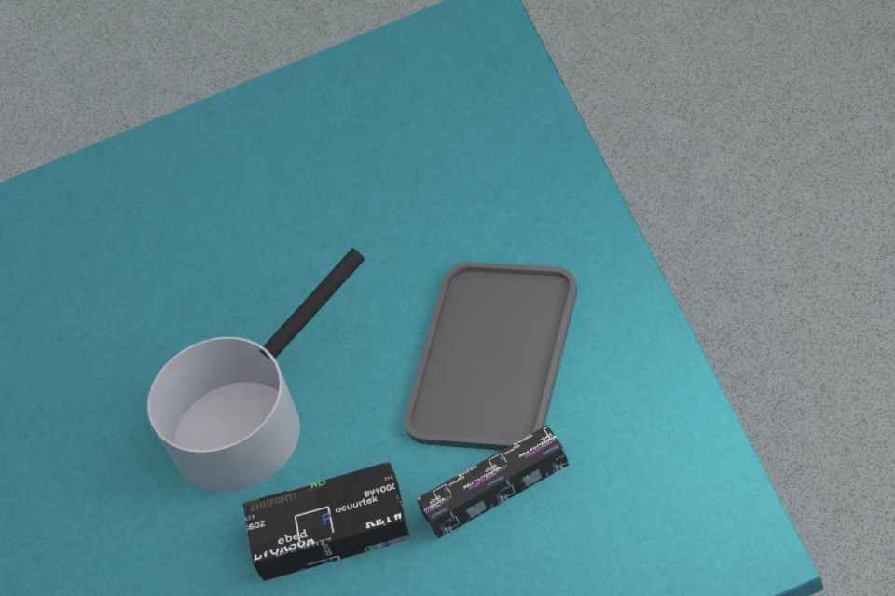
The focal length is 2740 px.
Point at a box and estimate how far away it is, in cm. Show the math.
Pixel: (492, 481)
Edge pixels: (426, 519), (559, 444)
Span in pixels = √((559 - 426)² + (519 - 444)²) = 153 px
Physical span ≈ 18.2 cm
Distance from the camera = focal length × physical span / span in pixels = 2740 × 18.2 / 153 = 325.9 cm
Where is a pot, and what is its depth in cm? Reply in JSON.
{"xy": [235, 401], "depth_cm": 344.4}
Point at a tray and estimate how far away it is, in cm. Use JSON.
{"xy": [491, 355], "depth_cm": 340.1}
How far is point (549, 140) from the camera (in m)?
3.593
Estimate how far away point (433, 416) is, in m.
3.365
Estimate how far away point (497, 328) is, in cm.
342.4
